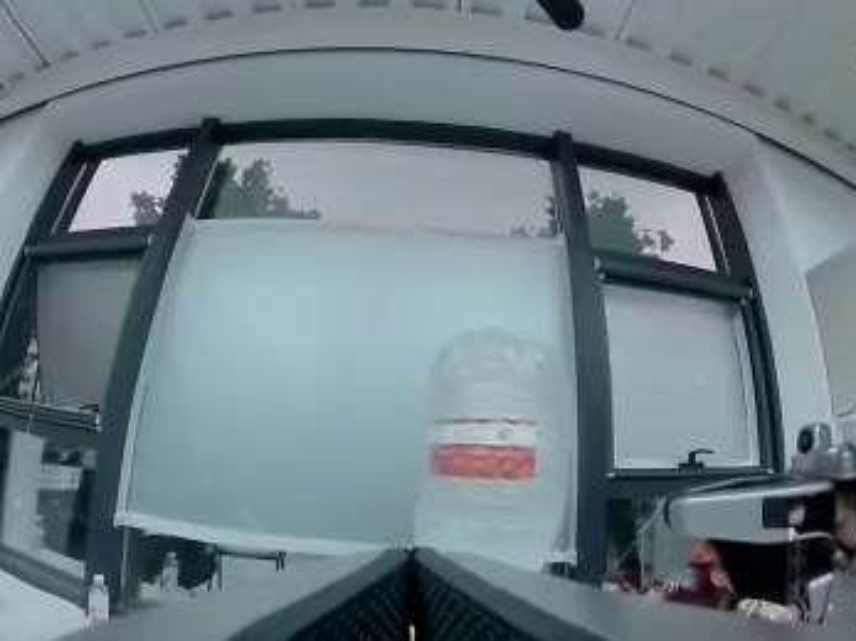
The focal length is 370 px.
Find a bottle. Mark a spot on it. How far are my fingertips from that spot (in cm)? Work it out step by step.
Where the fingertips would meet: pixel (426, 538), depth ≈ 11.0 cm
Bottle: pixel (497, 486), depth ≈ 56.9 cm
Forward = object depth - fingertip depth = 56.9 - 11.0 = 45.9 cm
Right of the fingertips ≈ 14.5 cm
Down from the fingertips ≈ 13.7 cm
Straight-line distance = √(forward² + right² + down²) = √(45.9² + 14.5² + 13.7²) = 50.0 cm
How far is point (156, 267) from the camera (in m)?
1.29
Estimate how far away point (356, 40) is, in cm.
119.9
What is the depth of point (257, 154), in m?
1.55
